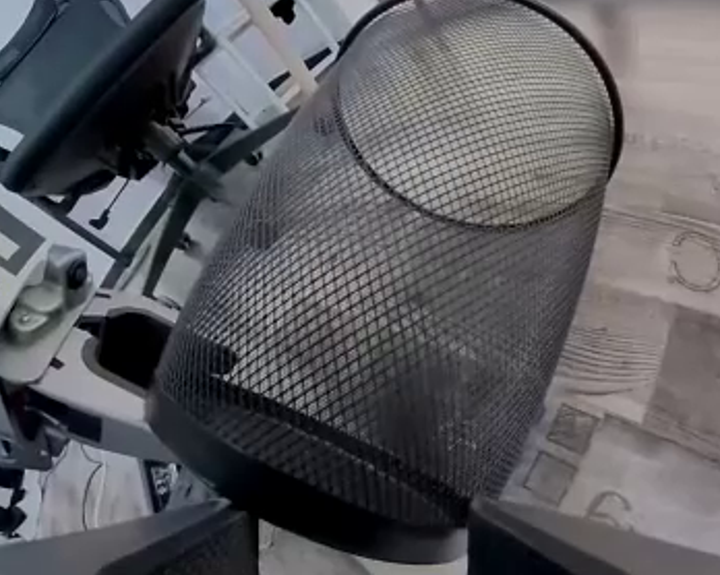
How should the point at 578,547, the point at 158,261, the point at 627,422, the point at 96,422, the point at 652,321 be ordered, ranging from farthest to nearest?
the point at 158,261
the point at 652,321
the point at 627,422
the point at 96,422
the point at 578,547

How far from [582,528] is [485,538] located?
2.6cm

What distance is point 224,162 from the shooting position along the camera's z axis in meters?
0.765

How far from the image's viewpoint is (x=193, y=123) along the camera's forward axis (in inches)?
64.44

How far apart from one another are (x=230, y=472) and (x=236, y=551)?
22 mm

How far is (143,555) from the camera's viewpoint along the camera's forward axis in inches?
1.38

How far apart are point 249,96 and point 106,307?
5.373ft

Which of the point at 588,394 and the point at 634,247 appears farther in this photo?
the point at 634,247

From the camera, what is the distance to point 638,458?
0.474ft

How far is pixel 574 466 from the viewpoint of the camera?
0.540ft

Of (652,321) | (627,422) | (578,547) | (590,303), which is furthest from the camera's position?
(590,303)

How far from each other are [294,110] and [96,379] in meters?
0.817

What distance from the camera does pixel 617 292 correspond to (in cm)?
21.5

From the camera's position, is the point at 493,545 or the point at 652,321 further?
the point at 652,321

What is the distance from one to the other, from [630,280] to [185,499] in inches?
18.31

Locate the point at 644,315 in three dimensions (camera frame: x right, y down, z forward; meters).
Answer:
(0.220, 0.012, 0.193)

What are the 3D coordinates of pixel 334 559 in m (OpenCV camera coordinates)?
(-0.024, 0.231, 0.205)

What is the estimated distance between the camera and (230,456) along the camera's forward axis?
7.3 cm

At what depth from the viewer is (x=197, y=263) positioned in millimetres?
859

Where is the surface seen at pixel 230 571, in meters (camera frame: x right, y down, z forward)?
(-0.033, 0.068, 0.054)

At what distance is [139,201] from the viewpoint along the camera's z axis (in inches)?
66.42

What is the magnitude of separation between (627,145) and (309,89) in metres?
0.731

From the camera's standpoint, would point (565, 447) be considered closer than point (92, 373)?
No
